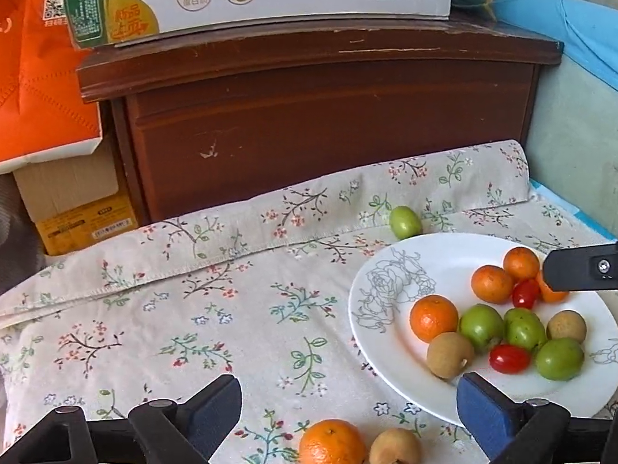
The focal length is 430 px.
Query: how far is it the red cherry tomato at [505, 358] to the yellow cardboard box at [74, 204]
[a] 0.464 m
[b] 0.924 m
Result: a
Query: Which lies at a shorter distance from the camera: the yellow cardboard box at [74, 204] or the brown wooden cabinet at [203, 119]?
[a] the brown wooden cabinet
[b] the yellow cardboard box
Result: a
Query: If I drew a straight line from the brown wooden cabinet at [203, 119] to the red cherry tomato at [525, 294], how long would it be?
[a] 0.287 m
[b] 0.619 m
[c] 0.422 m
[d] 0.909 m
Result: a
